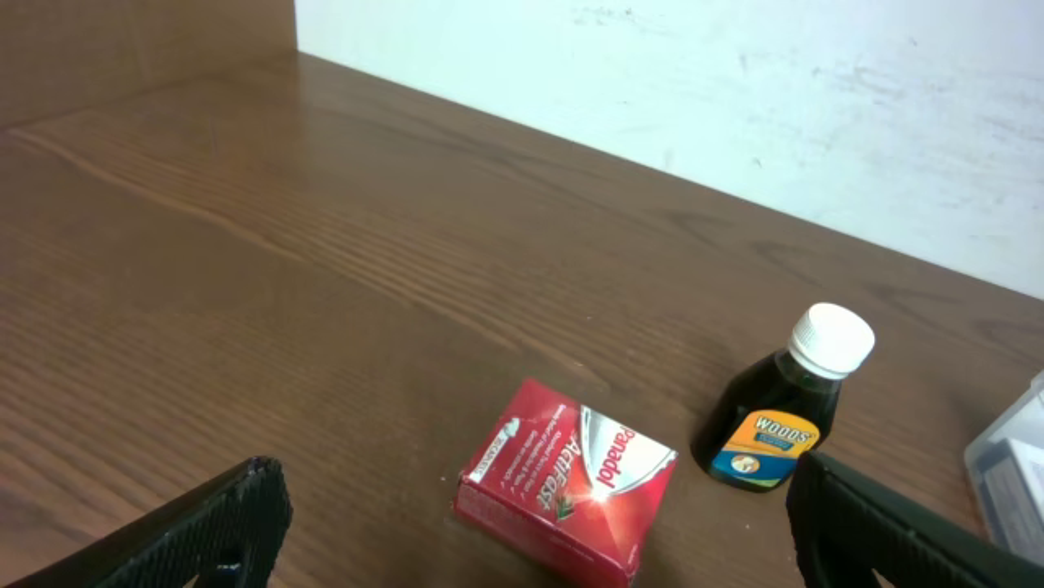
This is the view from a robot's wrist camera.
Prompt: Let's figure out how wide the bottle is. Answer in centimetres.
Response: 4.7

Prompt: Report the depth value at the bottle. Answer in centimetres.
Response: 25.9

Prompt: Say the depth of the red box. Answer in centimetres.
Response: 24.1

